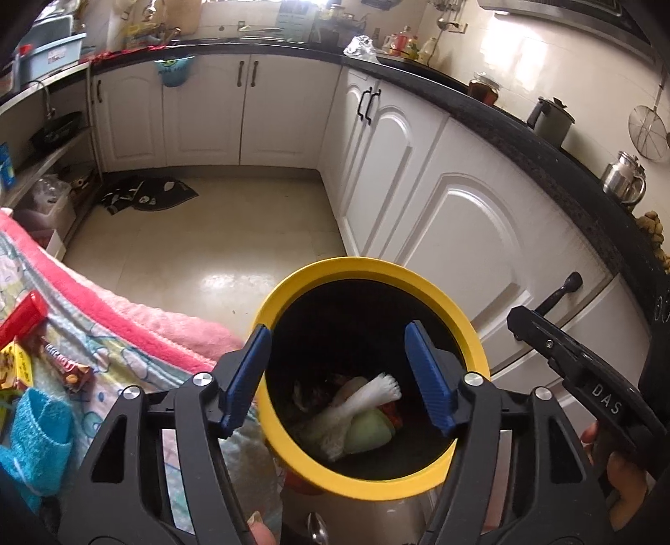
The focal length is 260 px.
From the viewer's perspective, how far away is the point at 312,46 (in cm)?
109.8

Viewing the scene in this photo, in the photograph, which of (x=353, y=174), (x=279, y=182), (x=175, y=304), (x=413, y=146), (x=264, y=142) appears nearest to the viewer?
(x=413, y=146)

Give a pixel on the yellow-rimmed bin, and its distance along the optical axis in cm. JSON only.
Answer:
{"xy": [295, 278], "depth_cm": 27.6}

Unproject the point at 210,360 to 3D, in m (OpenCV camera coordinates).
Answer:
(-0.089, 0.066, 0.160)

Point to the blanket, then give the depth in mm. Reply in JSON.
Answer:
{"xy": [138, 318], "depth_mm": 163}

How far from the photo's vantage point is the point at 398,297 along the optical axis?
337mm

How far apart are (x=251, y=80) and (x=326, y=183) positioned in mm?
632

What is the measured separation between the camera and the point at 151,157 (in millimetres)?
1014

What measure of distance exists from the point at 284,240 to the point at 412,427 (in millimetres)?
902

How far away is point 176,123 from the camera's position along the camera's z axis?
0.936 meters

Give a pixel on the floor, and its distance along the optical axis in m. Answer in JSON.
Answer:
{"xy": [218, 273], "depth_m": 0.889}

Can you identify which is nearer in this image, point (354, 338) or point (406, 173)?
point (354, 338)

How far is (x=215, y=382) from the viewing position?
73 millimetres

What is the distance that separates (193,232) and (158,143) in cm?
56.3

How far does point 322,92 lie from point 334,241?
28.31 inches

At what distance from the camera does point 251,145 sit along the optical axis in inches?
45.45

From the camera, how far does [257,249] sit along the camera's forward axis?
1.011 m

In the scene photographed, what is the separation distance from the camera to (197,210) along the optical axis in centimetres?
107.0

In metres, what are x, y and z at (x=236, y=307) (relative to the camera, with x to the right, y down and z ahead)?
(-0.331, 0.137, 0.823)

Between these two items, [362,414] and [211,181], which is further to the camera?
[211,181]
